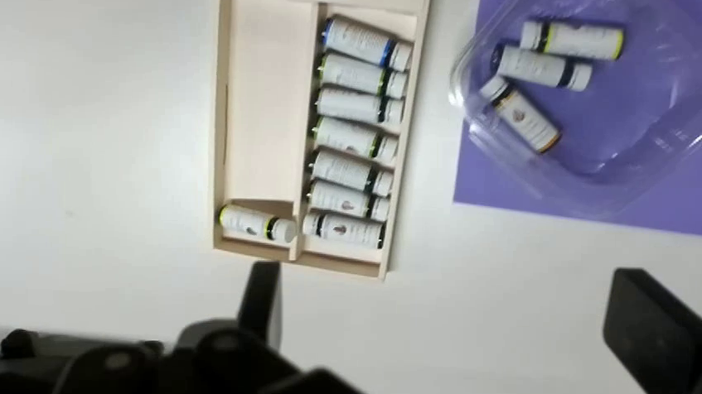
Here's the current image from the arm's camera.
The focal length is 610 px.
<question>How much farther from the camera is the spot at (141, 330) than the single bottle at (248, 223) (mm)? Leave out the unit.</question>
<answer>105</answer>
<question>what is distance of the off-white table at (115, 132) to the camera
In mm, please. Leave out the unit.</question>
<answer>614</answer>
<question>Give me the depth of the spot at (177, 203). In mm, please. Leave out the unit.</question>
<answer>627</answer>
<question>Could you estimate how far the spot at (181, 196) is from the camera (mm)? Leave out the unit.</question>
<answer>623</answer>
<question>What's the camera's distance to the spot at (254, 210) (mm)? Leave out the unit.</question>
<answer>589</answer>
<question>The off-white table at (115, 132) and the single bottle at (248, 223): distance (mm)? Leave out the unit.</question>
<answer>171</answer>
